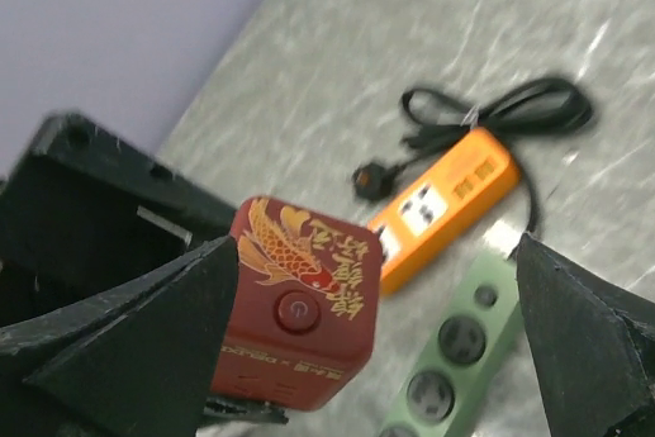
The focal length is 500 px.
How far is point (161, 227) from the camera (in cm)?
24.4
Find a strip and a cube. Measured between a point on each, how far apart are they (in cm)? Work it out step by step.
Strip: pixel (460, 374), depth ≈ 34.6 cm
Cube: pixel (300, 310), depth ≈ 15.8 cm
Offset in the image plane ≈ 11.9 cm
Depth offset = 34.6 - 15.8 = 18.8 cm
Total distance = √(offset in the image plane² + depth offset²) = √(11.9² + 18.8²) = 22.2 cm
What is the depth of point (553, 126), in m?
0.39
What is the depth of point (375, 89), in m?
0.53
